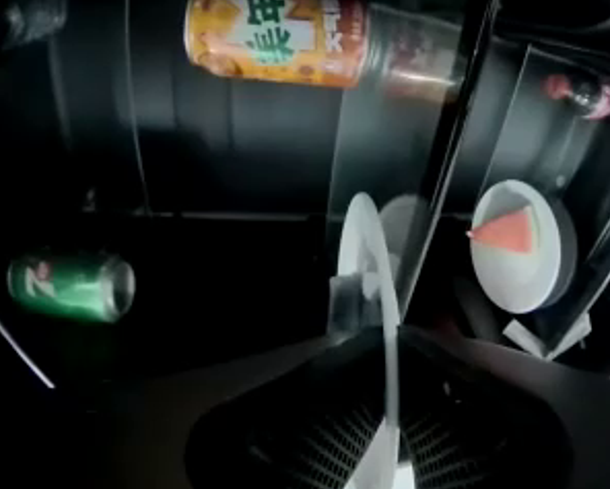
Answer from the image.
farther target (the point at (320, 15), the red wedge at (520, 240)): The red wedge at (520, 240).
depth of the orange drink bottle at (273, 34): 6.0 inches.
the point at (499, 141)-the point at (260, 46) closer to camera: The point at (260, 46).
